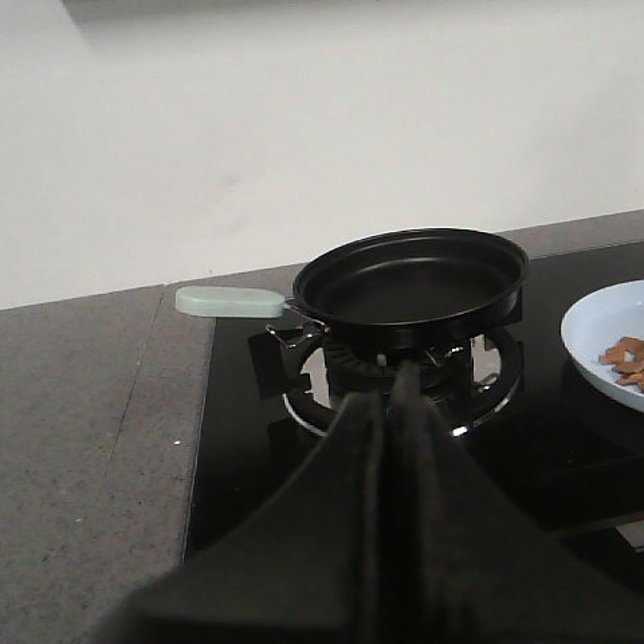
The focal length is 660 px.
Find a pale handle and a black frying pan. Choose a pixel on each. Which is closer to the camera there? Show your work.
Pale handle: pixel (196, 301), depth ≈ 37.6 cm
Black frying pan: pixel (411, 289), depth ≈ 50.4 cm
Comparison: 37.6 < 50.4
Answer: pale handle
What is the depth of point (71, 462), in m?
0.450
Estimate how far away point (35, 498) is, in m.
0.419
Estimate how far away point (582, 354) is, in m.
0.484
